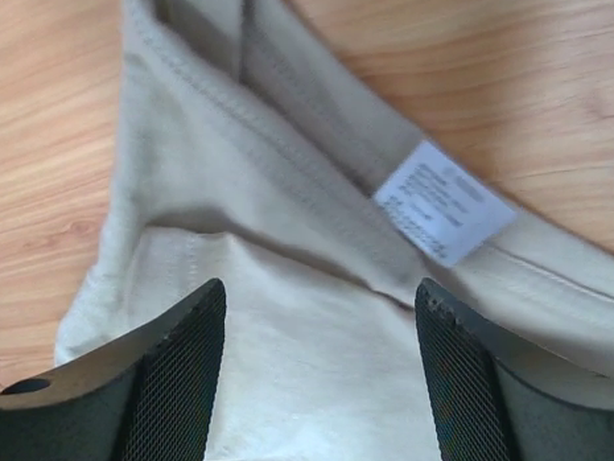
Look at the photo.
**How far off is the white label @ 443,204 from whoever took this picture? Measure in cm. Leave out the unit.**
14.0

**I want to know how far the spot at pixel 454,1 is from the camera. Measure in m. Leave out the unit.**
0.120

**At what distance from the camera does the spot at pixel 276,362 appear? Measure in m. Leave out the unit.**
0.193

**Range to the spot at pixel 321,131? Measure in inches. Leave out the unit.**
5.8

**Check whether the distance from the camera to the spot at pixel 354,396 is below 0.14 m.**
No.

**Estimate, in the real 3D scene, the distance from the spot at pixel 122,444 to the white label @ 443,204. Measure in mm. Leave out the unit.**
99

